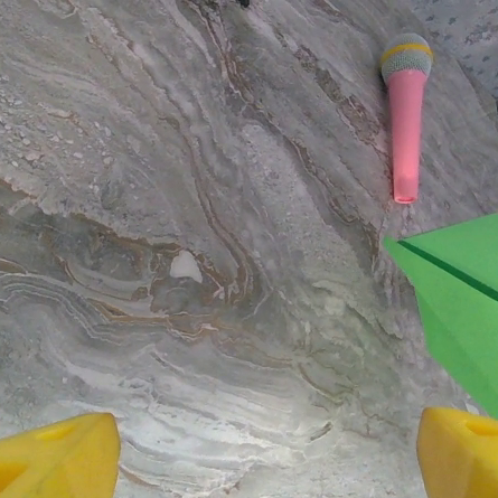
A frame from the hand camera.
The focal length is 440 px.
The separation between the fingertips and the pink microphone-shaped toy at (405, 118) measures 41.3 centimetres.
